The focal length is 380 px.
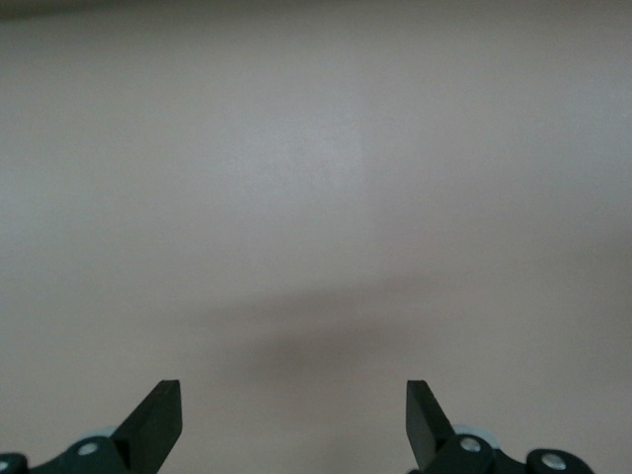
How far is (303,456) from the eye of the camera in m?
0.604

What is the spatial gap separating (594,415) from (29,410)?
89.2 centimetres

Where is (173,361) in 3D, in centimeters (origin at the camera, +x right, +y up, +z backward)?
(-22.6, -18.7, -59.0)

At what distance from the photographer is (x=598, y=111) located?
572 millimetres

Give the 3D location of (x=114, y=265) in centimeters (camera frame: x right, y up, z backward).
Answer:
(-31.0, -3.6, -57.6)

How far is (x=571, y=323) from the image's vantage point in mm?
598

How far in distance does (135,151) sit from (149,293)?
8.42 inches

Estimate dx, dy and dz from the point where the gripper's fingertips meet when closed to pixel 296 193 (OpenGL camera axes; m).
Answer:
(-0.023, 0.134, -0.410)

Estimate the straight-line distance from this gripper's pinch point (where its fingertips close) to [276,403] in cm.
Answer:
47.8

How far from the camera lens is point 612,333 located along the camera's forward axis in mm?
598

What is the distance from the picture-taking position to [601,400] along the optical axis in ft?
1.989

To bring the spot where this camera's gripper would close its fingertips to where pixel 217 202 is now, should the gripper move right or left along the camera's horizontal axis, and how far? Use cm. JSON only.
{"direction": "left", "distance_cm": 14.1}

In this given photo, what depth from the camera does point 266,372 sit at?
595 millimetres

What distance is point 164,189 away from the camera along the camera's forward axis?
0.569 metres

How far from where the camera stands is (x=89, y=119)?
0.558 metres

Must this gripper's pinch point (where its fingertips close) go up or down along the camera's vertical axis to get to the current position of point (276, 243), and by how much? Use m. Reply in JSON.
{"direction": "up", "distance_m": 0.059}

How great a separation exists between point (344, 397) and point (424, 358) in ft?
0.457

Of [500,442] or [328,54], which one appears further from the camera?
[500,442]

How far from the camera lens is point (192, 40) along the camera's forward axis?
1.814 ft

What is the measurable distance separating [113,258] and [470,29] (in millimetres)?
632

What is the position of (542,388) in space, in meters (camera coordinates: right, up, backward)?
(0.356, -0.235, -0.604)

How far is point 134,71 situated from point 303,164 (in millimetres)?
280

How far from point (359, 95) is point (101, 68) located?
38.0 cm
